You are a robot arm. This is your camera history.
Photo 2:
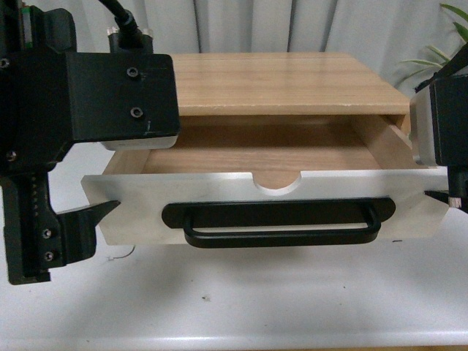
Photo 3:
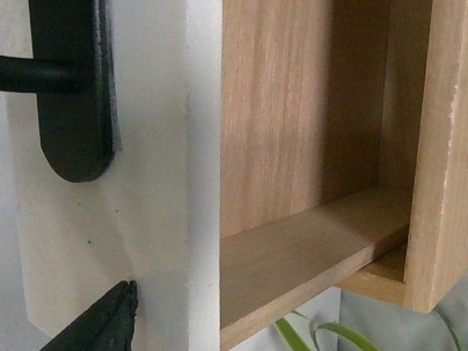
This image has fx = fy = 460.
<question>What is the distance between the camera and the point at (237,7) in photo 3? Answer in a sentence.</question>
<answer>The point at (237,7) in photo 3 sits about 7.4 inches away.</answer>
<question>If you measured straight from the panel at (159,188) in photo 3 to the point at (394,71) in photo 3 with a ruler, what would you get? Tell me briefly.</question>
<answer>About 9.6 inches.</answer>
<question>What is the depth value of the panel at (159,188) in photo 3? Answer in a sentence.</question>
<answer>The camera is 3.6 inches from the panel at (159,188) in photo 3.</answer>
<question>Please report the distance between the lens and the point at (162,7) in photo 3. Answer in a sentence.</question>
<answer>I'd estimate 3.3 inches.</answer>
